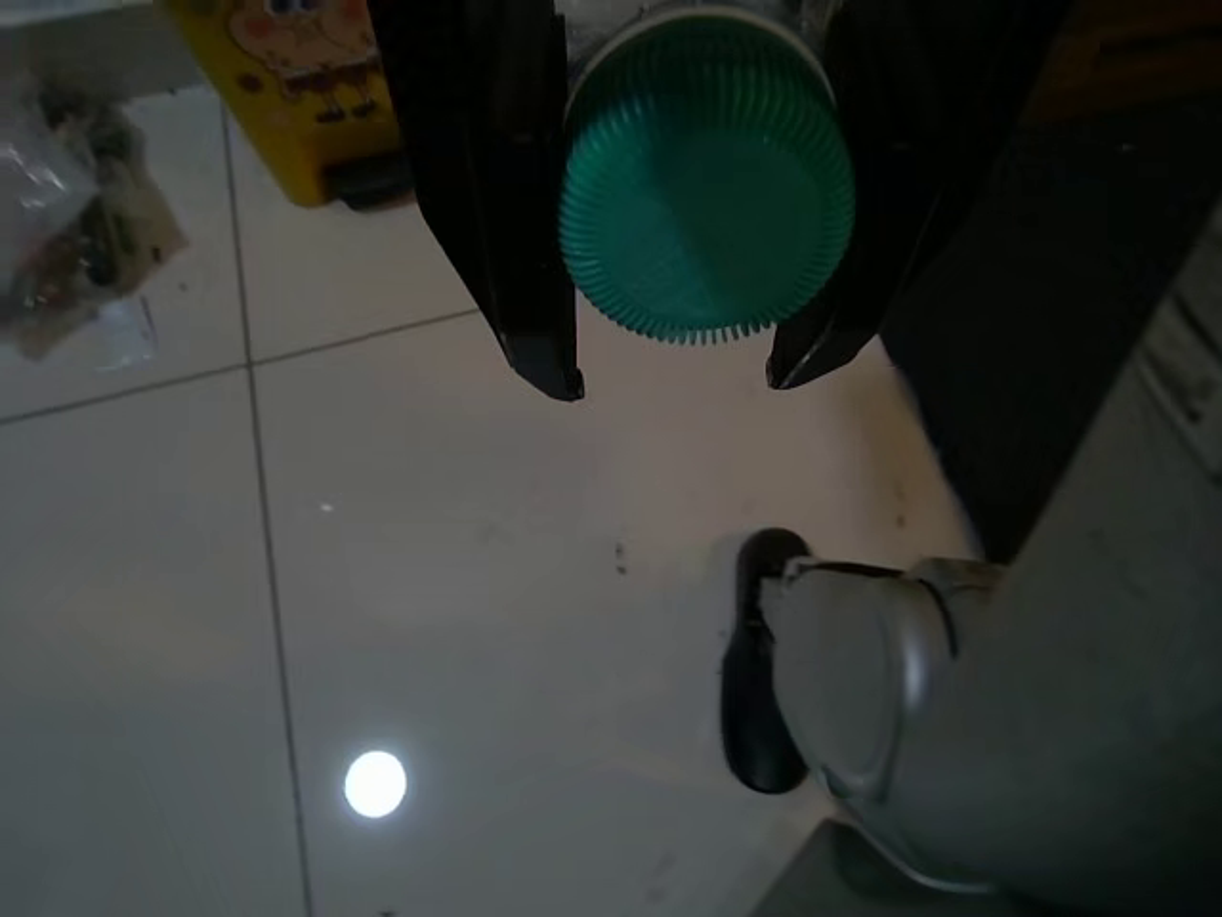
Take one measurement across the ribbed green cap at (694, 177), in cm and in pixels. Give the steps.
True span ≈ 2.7 cm
Opposite edges: (564, 177), (852, 177)
Span in the image = 852 - 564 = 288 px
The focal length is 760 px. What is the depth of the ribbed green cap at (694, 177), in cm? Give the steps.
Distance from the camera = focal length · true span / span in the image = 760 · 2.7 / 288 = 7.1 cm
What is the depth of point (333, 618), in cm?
60.6
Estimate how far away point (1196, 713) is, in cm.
14.5
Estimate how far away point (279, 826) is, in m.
0.56
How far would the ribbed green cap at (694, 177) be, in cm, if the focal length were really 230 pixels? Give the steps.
Distance from the camera = focal length · true span / span in the image = 230 · 2.7 / 288 = 2.2 cm
